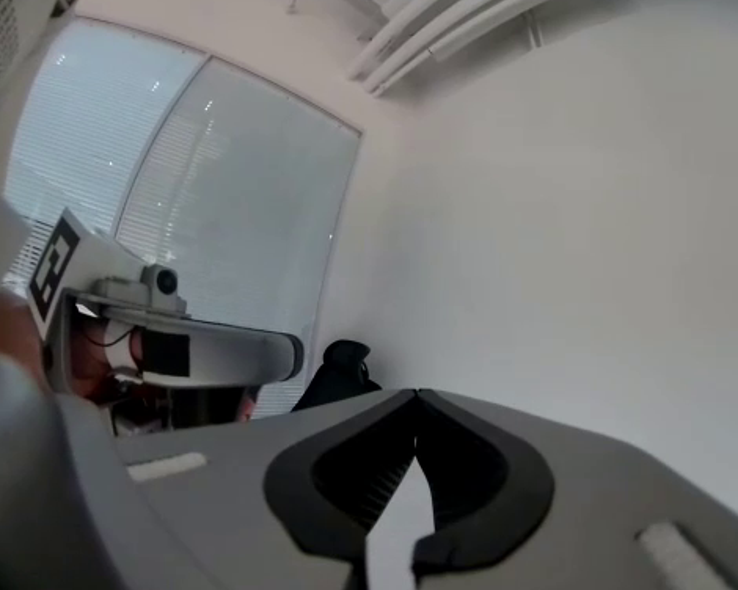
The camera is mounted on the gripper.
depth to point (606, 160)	43.0 centimetres
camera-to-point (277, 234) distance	121.0 centimetres
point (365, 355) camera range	107.8 centimetres
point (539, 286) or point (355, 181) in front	Point (539, 286)
